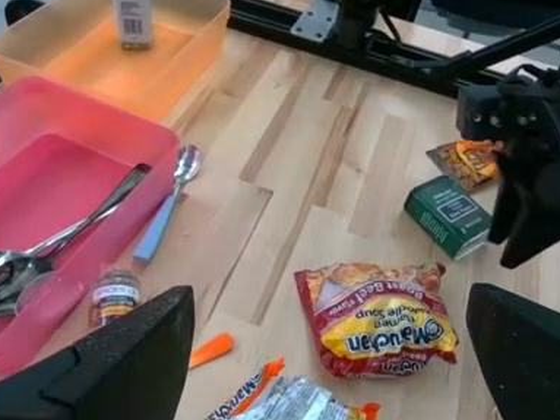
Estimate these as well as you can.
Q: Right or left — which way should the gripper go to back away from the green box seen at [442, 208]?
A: left
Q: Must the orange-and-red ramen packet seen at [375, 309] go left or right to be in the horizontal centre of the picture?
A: left
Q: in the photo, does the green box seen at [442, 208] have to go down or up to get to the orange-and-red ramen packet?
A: down
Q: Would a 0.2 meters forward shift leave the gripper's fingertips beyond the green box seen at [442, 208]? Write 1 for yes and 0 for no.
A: 0
